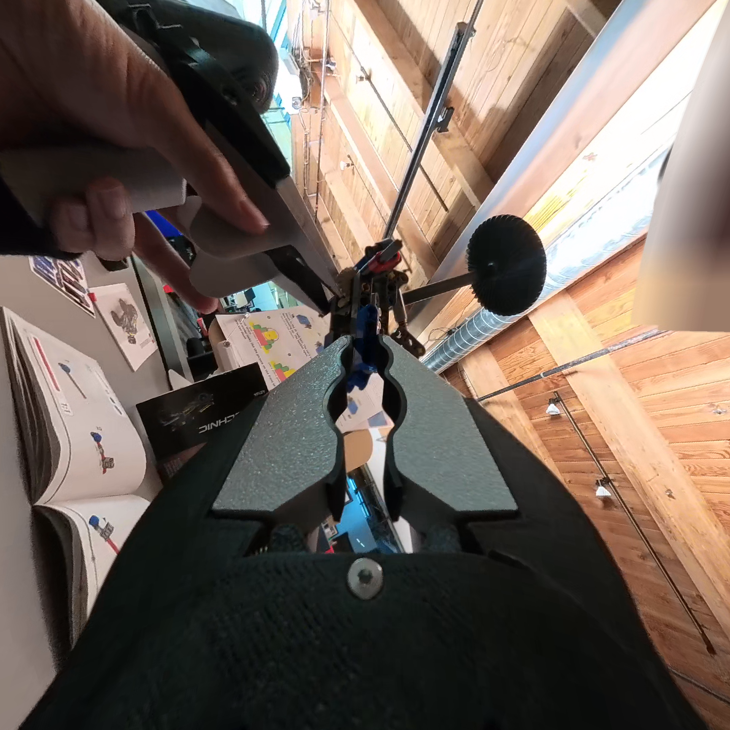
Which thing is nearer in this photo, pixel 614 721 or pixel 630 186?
pixel 614 721

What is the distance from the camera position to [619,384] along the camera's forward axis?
2430mm

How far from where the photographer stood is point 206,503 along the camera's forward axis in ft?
0.21

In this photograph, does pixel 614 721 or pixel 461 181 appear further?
pixel 461 181

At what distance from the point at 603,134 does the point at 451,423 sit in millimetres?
2337

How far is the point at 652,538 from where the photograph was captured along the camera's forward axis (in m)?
2.75

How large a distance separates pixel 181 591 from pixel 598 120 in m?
2.42

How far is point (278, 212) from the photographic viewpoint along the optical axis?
0.15 m

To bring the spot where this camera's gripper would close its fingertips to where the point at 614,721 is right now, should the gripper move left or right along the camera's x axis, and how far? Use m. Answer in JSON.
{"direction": "right", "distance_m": 0.030}

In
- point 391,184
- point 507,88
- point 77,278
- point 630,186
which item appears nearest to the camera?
point 77,278

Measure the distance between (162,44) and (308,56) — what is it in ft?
20.81

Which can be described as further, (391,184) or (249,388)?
(391,184)

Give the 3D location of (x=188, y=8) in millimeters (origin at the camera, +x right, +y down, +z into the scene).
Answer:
(-94, -189, 163)

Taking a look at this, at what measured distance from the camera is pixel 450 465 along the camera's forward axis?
73 mm

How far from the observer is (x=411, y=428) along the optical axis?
8.3 centimetres

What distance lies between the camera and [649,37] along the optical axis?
4.225 feet

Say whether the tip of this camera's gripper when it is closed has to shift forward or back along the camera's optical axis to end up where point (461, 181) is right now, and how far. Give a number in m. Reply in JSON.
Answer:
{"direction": "forward", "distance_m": 2.779}

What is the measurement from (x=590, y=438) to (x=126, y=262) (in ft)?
12.05

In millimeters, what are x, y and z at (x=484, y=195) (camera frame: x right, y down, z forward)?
(1113, -1573, 2850)

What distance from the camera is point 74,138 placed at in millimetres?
127

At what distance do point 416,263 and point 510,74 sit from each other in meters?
2.00

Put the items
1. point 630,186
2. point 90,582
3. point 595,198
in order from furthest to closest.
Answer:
point 595,198, point 630,186, point 90,582

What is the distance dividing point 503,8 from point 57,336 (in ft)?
12.12

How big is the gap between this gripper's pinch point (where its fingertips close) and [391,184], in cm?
492.2

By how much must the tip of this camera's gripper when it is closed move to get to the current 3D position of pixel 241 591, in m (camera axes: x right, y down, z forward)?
(-0.019, 0.050, -0.105)

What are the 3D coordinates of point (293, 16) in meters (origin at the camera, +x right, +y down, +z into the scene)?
(-0.998, -4.857, 4.264)

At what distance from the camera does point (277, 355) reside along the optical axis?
0.57m
